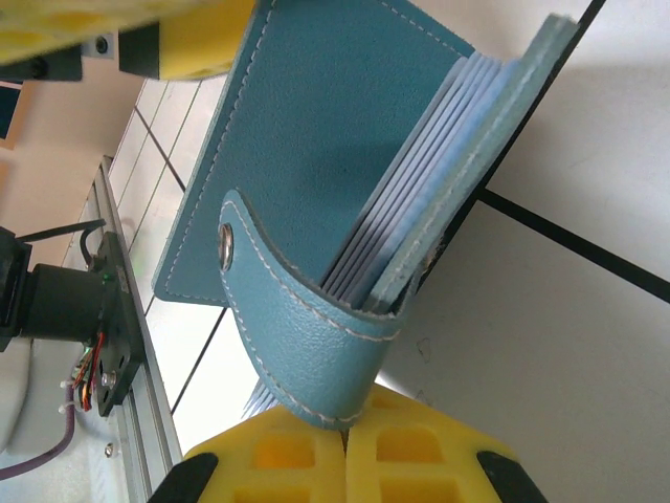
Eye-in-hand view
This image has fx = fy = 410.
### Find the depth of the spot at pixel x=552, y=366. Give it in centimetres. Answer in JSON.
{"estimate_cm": 10.3}

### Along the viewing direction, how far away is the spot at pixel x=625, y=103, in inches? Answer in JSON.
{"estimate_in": 4.1}

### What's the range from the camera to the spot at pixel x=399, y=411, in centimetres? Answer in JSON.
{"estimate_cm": 7.6}

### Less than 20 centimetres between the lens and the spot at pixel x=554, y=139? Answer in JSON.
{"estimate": true}

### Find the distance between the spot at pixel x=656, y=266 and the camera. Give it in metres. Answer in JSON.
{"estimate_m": 0.092}

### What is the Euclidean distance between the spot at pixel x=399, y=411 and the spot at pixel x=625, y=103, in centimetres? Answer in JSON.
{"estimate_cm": 9.6}

